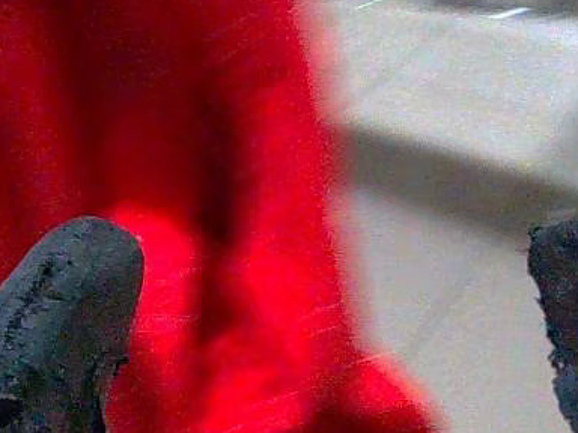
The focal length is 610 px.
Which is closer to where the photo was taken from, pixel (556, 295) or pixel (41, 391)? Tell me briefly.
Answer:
Closer: pixel (41, 391)
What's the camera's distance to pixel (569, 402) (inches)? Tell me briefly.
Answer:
Pixel (569, 402) sits about 3.5 inches away.
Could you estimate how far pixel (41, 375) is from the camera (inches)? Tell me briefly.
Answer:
Roughly 2.6 inches.
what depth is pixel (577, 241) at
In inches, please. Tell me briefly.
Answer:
Around 3.5 inches.
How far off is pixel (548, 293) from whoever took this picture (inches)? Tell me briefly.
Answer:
Depth: 3.8 inches.
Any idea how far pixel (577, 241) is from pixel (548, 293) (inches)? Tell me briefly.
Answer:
That's roughly 0.5 inches.
